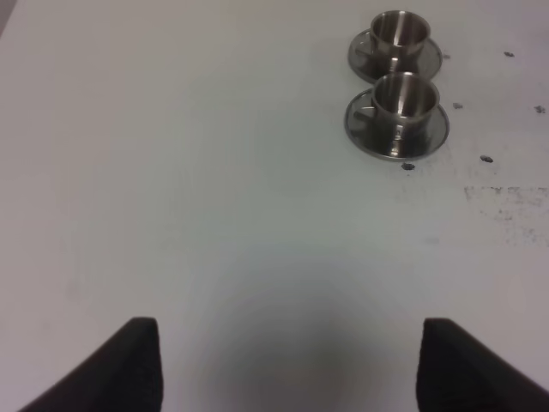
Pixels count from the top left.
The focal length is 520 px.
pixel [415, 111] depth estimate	46.0 centimetres
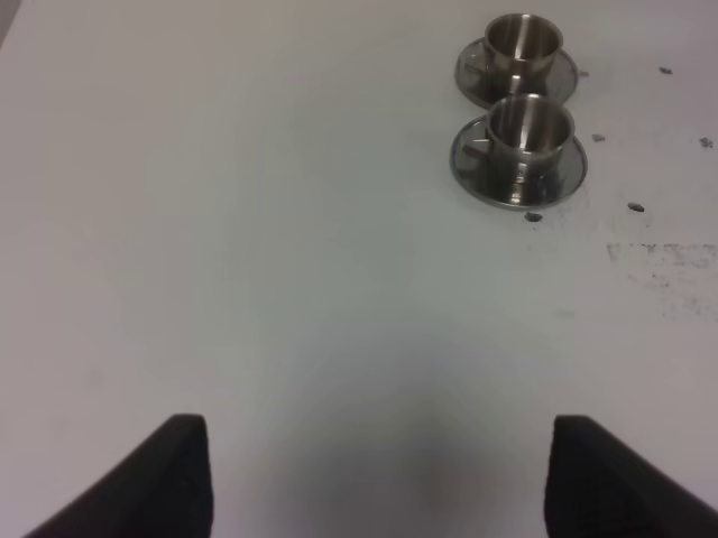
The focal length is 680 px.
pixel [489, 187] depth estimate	45.8 centimetres
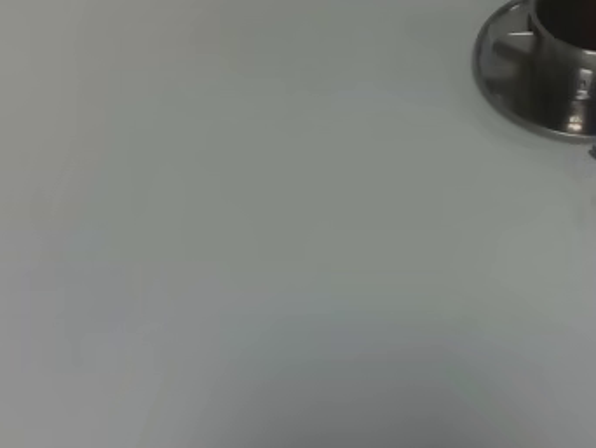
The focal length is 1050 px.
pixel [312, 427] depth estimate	37.9 centimetres
